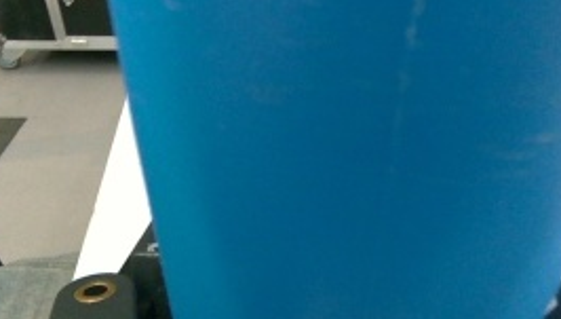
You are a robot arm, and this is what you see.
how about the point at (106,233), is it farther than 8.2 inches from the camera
Yes
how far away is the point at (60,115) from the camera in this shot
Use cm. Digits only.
157.6
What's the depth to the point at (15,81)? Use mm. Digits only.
1762
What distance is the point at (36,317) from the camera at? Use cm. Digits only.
33.9
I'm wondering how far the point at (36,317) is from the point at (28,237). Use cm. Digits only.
89.2
